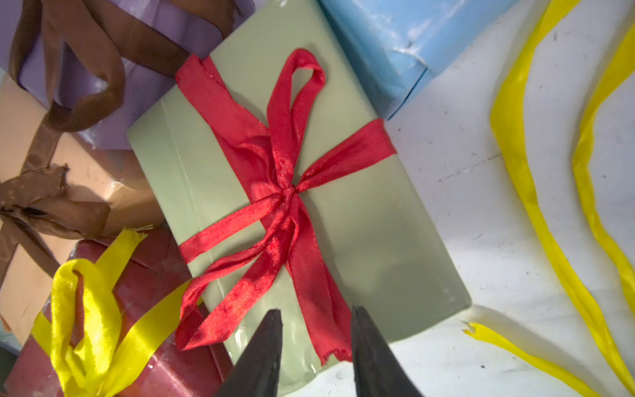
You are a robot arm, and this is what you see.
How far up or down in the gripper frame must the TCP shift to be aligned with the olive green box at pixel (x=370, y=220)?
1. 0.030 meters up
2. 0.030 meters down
1.
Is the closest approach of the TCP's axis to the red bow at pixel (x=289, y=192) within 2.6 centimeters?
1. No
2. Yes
1.
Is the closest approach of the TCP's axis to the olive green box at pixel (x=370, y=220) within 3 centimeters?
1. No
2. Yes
1.
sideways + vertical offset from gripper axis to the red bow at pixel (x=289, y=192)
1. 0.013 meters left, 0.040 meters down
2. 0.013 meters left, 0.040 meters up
2.
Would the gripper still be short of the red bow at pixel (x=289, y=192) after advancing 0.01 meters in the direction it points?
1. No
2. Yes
2.
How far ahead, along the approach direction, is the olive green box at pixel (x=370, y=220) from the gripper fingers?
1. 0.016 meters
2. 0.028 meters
2.
